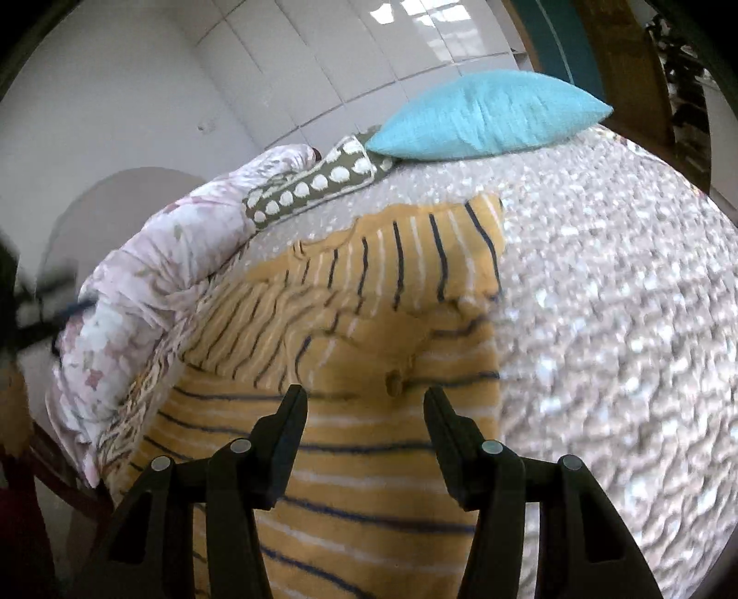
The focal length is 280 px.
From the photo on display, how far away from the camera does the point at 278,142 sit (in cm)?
193.2

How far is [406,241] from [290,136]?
2.203 m

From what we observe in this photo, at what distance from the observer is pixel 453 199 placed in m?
0.346

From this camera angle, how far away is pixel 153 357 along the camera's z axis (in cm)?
53.0

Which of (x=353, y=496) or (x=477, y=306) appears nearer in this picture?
(x=353, y=496)

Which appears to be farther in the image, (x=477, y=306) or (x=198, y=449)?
(x=198, y=449)

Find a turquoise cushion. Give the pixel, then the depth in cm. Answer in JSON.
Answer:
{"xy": [489, 115], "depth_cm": 32.4}

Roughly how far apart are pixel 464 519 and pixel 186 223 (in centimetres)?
75.9

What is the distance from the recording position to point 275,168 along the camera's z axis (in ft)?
3.010

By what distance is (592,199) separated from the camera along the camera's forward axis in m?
0.214

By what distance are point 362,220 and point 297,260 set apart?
0.113 meters

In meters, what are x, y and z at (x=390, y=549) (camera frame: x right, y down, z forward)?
(0.014, 0.118, 0.108)

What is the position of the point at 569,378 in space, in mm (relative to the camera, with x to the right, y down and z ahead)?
(122, 37, 132)

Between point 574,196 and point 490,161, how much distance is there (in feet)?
0.638

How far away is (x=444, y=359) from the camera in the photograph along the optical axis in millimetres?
176

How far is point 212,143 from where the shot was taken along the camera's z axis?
1.593 metres

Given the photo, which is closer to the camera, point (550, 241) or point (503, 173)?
point (550, 241)

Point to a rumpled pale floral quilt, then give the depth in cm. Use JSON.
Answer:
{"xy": [161, 258], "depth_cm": 52.8}

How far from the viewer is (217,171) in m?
1.643
